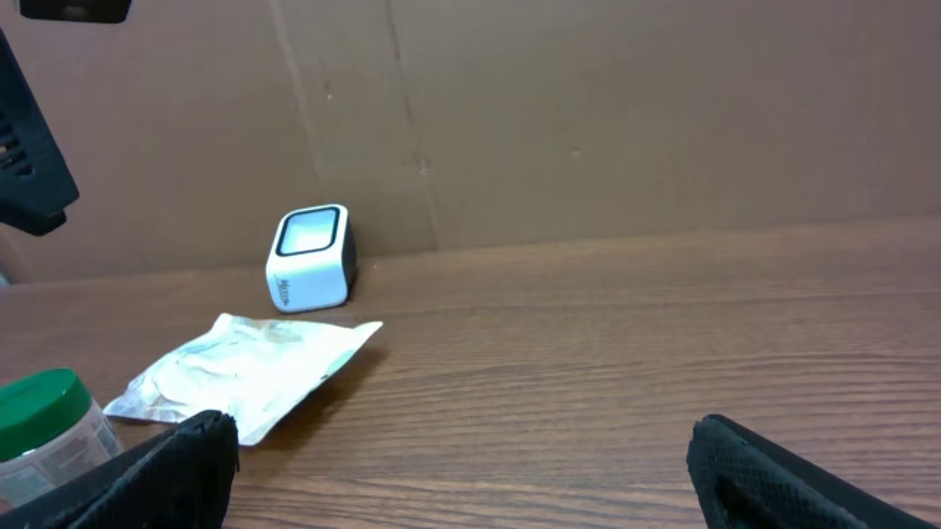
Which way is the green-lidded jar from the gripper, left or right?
left

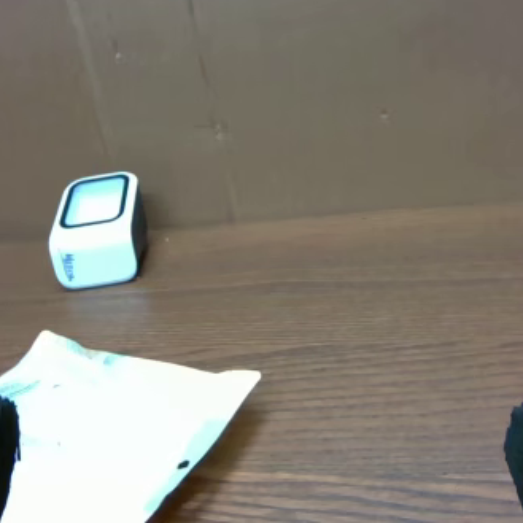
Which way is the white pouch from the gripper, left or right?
left

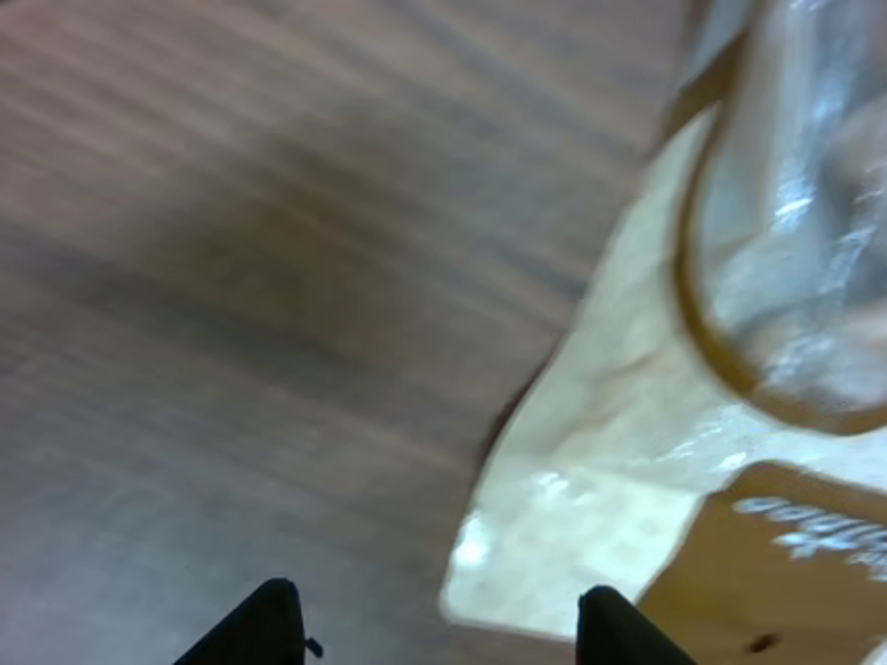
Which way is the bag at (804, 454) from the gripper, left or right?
right

